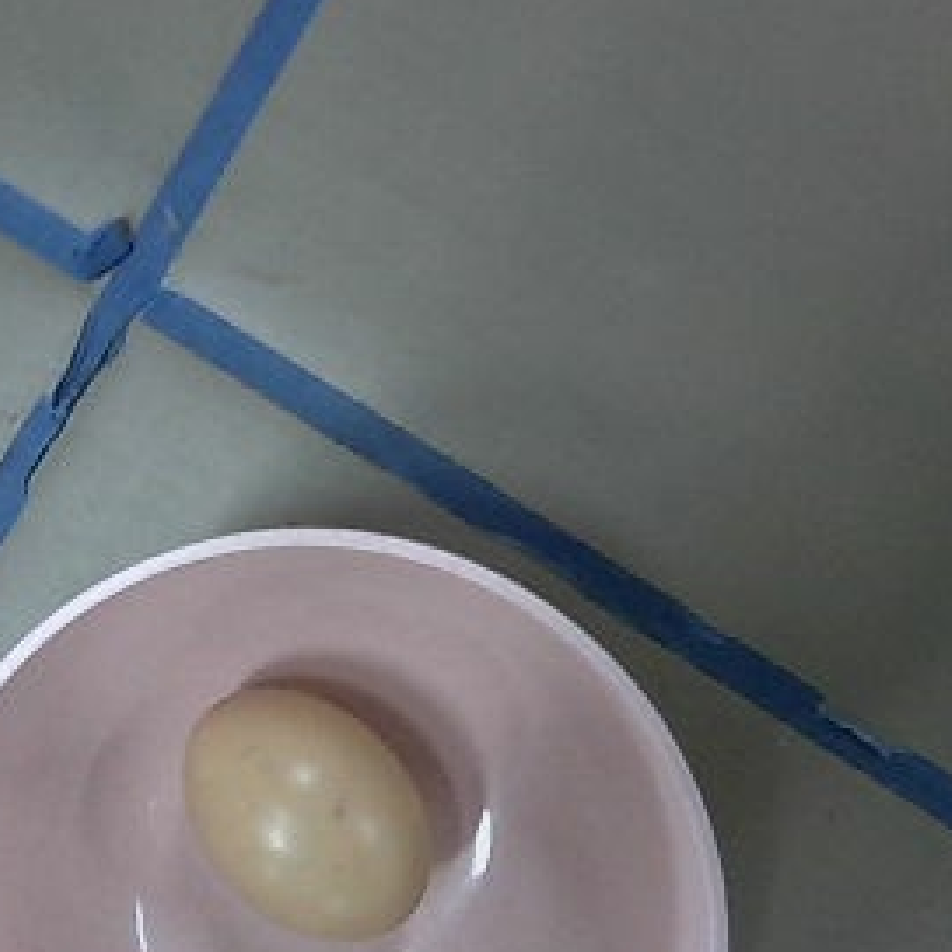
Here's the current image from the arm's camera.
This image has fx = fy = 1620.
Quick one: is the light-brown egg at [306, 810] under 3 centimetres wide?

Nope.

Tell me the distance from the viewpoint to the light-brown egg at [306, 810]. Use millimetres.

It's about 325 millimetres away.

